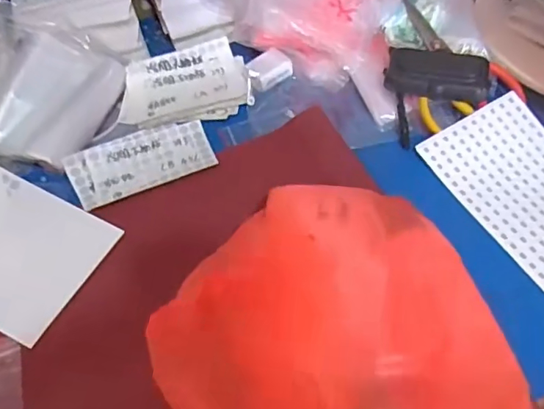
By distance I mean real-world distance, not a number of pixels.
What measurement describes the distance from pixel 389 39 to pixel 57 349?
45.9 centimetres

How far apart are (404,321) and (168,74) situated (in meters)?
0.419

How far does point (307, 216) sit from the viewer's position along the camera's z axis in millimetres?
391

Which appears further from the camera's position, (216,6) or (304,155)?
(216,6)

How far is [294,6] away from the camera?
55.8 cm

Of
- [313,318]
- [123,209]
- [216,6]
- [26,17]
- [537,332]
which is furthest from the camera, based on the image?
[216,6]

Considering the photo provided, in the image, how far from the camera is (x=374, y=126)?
1.748 feet

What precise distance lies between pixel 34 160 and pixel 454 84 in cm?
44.3

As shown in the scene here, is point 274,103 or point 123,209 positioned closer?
point 123,209

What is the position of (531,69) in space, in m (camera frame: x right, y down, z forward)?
(0.287, -0.149, 0.529)

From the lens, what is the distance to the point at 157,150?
1.794ft

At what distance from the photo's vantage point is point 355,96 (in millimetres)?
557

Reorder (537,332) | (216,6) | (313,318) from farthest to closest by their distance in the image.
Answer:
(216,6)
(537,332)
(313,318)

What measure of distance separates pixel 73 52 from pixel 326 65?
0.289m

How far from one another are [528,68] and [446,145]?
14.0 cm

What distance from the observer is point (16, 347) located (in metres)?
0.429

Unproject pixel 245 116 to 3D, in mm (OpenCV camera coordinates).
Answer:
(-29, -99, 563)

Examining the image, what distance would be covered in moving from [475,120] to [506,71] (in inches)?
2.85

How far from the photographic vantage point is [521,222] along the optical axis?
452 mm

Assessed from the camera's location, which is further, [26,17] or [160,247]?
[26,17]

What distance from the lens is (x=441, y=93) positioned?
51.4 cm

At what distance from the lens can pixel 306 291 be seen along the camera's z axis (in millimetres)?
333

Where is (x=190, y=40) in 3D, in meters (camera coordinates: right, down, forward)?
(-0.106, -0.213, 0.655)
